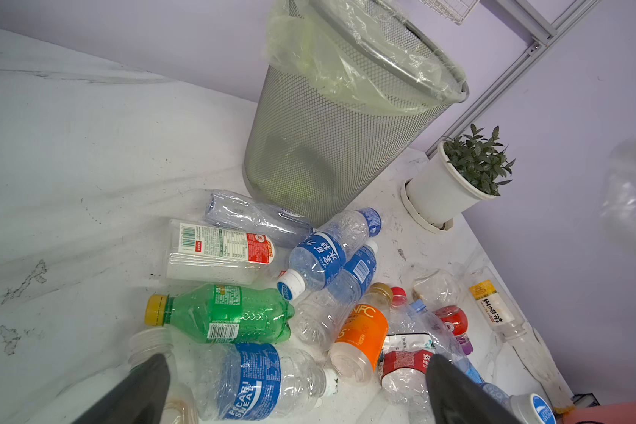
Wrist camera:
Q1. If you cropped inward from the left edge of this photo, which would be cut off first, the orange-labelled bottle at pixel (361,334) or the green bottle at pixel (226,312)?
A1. The green bottle.

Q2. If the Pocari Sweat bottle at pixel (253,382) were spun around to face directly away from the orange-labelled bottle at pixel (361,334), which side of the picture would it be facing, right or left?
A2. Left.

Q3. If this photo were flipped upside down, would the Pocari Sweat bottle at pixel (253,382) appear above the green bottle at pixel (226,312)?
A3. Yes.

